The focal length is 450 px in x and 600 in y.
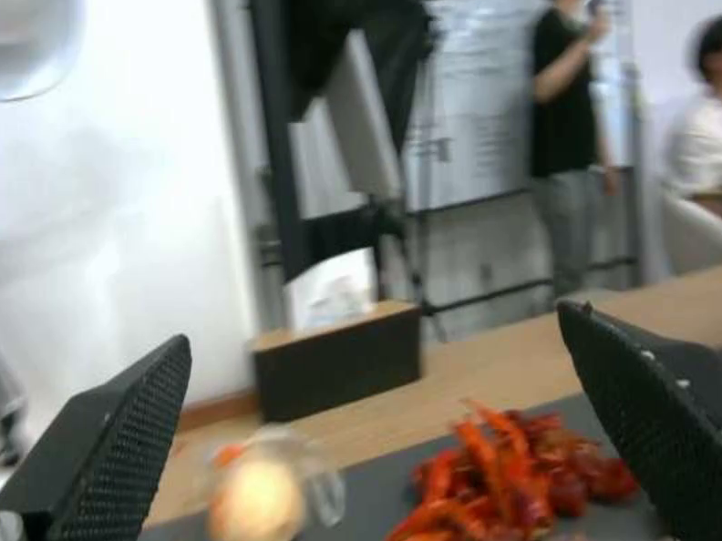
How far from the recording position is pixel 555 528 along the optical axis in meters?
0.313

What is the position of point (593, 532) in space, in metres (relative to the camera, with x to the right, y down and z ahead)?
(0.157, 0.133, 0.303)

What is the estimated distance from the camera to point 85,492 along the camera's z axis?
69 millimetres

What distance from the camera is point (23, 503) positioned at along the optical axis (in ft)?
0.216

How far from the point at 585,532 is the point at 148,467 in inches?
12.16

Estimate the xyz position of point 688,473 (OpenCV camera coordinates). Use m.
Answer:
(0.057, 0.027, 0.080)

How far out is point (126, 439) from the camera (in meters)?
0.081

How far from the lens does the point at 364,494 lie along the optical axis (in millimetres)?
382

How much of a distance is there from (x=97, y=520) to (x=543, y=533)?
310 millimetres

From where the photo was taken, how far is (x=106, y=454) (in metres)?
0.075

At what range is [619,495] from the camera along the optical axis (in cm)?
31.9

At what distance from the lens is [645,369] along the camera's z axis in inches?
3.54

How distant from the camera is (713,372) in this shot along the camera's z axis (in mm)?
86

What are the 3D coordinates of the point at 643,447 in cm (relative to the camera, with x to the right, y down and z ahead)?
(5.7, 2.7, 9.2)
